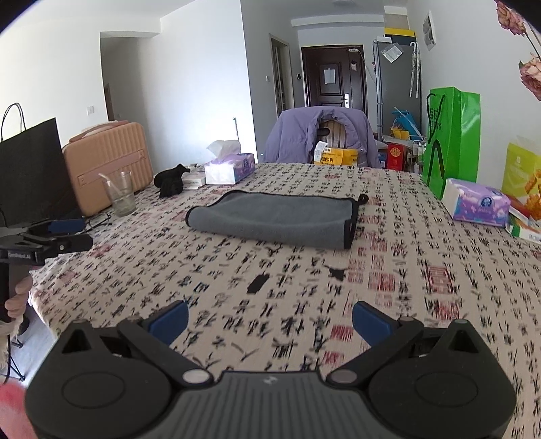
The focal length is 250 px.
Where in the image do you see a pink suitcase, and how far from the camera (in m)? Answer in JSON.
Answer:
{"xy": [108, 159], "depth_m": 0.592}

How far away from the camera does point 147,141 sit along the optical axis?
342.0 cm

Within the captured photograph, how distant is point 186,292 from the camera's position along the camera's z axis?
304 mm

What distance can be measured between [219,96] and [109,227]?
279.9 cm

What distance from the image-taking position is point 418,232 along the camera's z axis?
371mm

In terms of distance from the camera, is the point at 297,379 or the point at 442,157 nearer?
the point at 297,379

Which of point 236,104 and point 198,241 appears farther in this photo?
point 236,104

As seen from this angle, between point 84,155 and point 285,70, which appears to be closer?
point 84,155

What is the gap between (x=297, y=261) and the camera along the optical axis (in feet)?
1.117

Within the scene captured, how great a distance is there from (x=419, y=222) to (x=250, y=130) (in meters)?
2.799

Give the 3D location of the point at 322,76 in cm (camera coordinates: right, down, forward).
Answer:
(93.8, -312.8, 390.1)

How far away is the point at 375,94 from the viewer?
145.48 inches

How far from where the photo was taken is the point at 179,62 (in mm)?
2546

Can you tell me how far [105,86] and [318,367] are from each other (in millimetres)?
5142

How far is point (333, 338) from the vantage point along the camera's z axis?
225mm

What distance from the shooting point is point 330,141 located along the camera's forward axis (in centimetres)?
110.8

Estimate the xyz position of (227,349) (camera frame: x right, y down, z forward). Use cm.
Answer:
(-4.4, 10.3, 22.7)

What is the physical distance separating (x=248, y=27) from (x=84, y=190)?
9.671 feet
